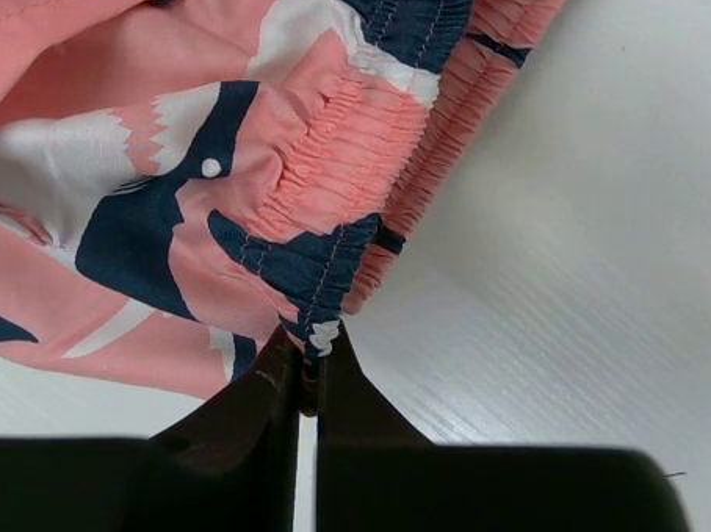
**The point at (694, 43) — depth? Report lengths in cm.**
16 cm

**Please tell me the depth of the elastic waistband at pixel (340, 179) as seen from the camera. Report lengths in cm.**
12 cm

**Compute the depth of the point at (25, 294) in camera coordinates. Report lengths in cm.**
16 cm

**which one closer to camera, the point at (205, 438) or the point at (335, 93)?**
The point at (205, 438)

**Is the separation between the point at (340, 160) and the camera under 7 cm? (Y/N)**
N

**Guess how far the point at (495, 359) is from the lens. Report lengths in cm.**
20 cm

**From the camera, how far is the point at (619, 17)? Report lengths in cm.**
16 cm

